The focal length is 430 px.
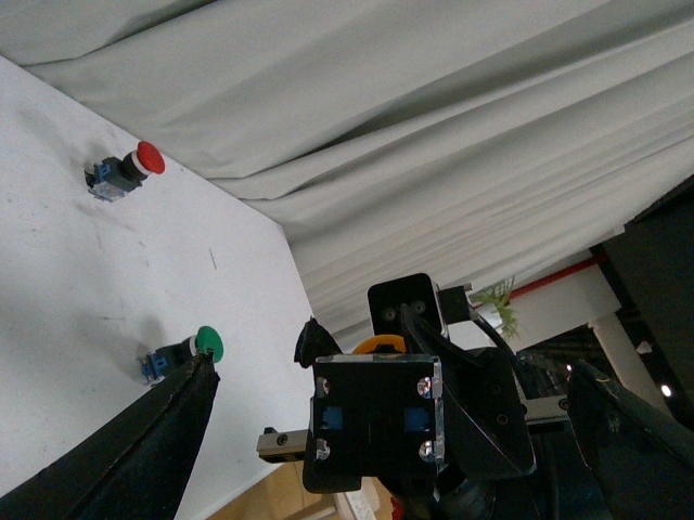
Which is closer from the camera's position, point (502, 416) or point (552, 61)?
point (502, 416)

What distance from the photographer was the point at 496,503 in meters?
0.24

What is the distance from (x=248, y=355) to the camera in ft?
2.08

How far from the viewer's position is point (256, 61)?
50.4 cm

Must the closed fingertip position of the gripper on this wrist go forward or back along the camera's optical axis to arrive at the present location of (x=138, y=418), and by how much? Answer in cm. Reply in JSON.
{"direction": "back", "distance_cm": 2.7}

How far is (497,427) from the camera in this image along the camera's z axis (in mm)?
177

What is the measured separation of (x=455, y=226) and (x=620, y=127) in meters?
0.46

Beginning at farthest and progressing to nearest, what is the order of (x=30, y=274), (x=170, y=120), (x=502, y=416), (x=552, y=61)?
(x=552, y=61) → (x=170, y=120) → (x=30, y=274) → (x=502, y=416)

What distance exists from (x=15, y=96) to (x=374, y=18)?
0.39 metres

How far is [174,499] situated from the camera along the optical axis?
8.4 cm

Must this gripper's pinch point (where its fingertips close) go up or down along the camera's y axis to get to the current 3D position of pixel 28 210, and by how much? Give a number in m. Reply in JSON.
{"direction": "up", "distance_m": 0.070}

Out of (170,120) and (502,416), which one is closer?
(502,416)

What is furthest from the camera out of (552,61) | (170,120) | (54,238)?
(552,61)

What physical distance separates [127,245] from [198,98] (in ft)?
0.67

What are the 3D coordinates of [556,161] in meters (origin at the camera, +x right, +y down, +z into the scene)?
(0.512, -0.255, 1.052)

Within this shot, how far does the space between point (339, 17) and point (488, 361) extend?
440mm

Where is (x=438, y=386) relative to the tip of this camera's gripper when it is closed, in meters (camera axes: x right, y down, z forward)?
(0.018, 0.015, 0.028)

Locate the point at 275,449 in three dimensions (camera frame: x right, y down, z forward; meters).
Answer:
(-0.034, 0.087, 0.205)

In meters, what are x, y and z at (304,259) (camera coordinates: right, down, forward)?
(-0.111, -0.017, 1.111)

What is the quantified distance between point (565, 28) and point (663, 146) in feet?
2.58

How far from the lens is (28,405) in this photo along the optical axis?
307 millimetres

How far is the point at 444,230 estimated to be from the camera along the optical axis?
122.5 centimetres

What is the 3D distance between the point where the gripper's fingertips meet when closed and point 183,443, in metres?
0.05

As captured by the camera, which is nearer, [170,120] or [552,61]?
[170,120]

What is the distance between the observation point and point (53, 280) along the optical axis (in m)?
0.37

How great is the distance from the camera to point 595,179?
49.41 inches

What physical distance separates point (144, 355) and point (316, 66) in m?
0.40
